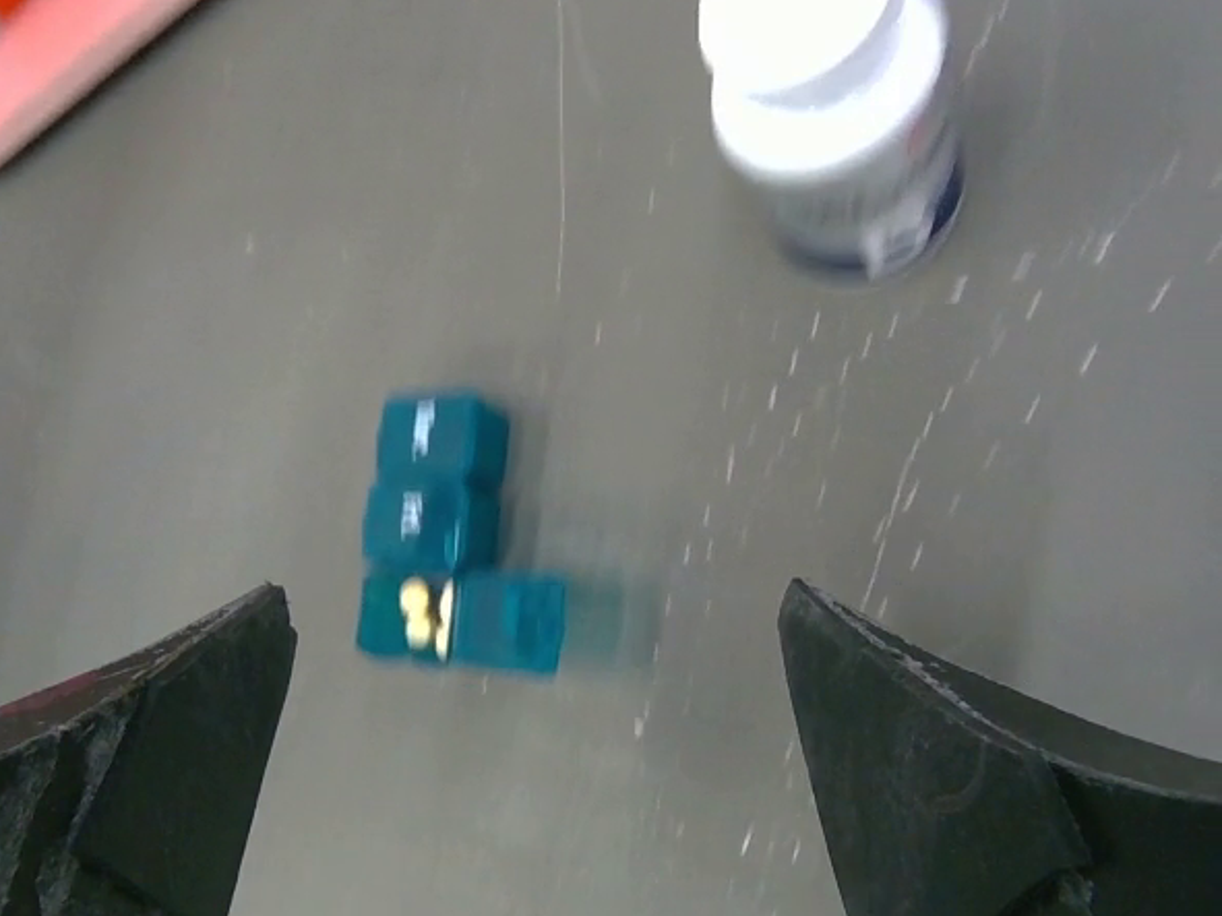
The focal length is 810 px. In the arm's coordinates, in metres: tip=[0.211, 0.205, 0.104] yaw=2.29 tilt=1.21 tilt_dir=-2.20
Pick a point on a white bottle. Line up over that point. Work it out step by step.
White bottle: pixel (830, 77)
Going straight down, the gripper lands at: (714, 645)
Offset right in the image ≈ 0.058 m
Offset up in the image ≈ 0.100 m
Image right, in the arm's axes = (cos(yaw), sin(yaw)) = (cos(2.29), sin(2.29)) = (-0.659, 0.752)
Image up, in the arm's axes = (-sin(yaw), cos(yaw)) = (-0.752, -0.659)
Move = offset right * image right + offset up * image up = 0.058 * (-0.659, 0.752) + 0.100 * (-0.752, -0.659) = (-0.113, -0.022) m
Target = tip + move = (0.211, 0.205) + (-0.113, -0.022) = (0.098, 0.183) m
Length of the move = sqrt((-0.113)^2 + (-0.022)^2) = 0.115 m
Lined up to begin with (within 0.02 m)? 0.115 >= 0.02, so no
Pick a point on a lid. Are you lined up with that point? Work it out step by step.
Lid: pixel (764, 40)
Going straight down, the gripper lands at: (714, 645)
Offset right in the image ≈ 0.047 m
Offset up in the image ≈ 0.109 m
Image right, in the arm's axes = (cos(yaw), sin(yaw)) = (cos(2.29), sin(2.29)) = (-0.659, 0.752)
Image up, in the arm's axes = (-sin(yaw), cos(yaw)) = (-0.752, -0.659)
Move = offset right * image right + offset up * image up = 0.047 * (-0.659, 0.752) + 0.109 * (-0.752, -0.659) = (-0.113, -0.036) m
Target = tip + move = (0.211, 0.205) + (-0.113, -0.036) = (0.098, 0.169) m
Length of the move = sqrt((-0.113)^2 + (-0.036)^2) = 0.119 m
Lined up (within 0.02 m)? 0.119 >= 0.02, so no
